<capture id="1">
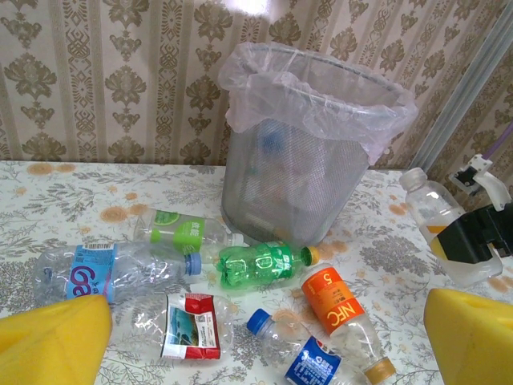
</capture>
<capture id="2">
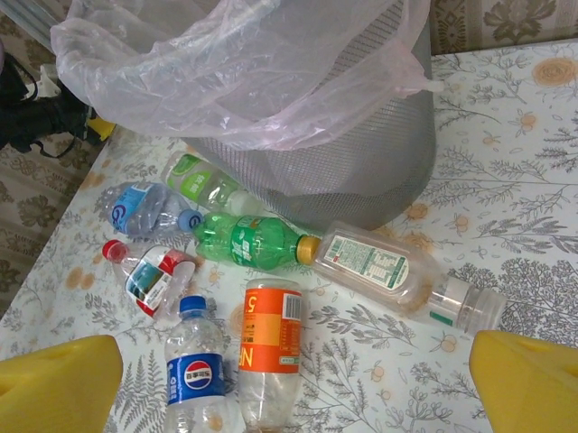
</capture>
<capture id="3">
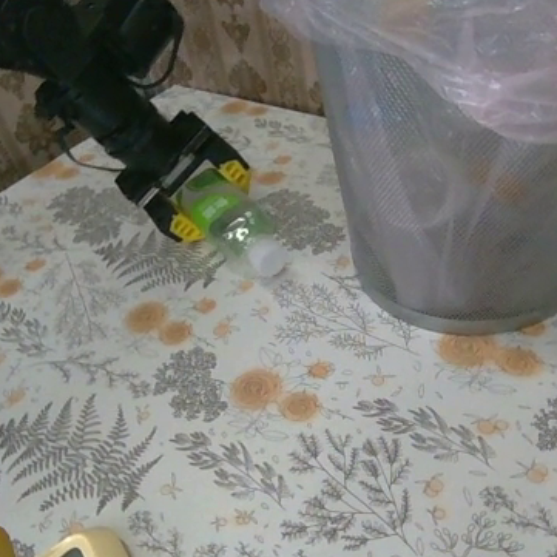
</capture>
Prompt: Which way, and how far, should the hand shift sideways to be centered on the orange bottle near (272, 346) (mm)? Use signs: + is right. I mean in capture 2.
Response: -17

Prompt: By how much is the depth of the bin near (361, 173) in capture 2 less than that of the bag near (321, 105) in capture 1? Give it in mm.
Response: 70

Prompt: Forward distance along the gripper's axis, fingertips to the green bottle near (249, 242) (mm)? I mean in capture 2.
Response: 263

